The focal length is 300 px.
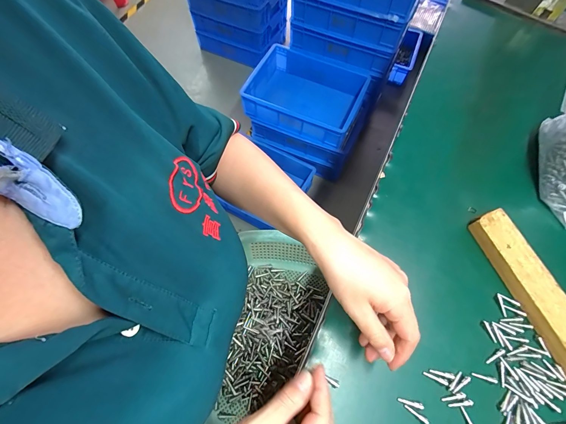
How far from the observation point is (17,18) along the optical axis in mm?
159

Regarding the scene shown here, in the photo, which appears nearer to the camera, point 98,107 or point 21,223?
point 21,223

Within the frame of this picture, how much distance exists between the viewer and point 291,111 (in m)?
1.023

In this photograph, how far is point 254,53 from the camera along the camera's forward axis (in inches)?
57.67

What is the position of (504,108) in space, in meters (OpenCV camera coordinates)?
(0.352, -0.164, 0.471)

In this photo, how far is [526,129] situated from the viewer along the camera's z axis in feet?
1.504

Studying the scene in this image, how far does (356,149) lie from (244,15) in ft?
2.583

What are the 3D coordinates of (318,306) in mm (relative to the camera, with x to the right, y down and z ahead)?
(56, 149, 466)

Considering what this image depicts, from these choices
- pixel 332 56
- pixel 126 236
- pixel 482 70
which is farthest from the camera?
pixel 332 56

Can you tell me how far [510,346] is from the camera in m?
0.325

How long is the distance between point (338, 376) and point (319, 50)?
44.50 inches

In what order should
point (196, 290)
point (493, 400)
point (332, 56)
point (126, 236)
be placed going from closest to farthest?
point (126, 236) → point (196, 290) → point (493, 400) → point (332, 56)

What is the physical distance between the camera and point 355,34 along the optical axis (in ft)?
3.349

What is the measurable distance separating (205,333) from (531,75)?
0.628 metres

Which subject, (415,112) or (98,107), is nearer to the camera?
(98,107)

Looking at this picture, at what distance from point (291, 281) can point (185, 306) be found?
30.4cm

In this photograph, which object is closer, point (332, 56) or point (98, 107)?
point (98, 107)

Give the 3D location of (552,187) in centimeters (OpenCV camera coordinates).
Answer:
(35.3, -3.3, 38.9)

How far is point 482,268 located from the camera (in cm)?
36.4

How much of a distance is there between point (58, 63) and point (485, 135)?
525 mm

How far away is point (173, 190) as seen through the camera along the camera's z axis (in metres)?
0.211

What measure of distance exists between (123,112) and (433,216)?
36.9cm

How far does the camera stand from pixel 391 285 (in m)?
0.252
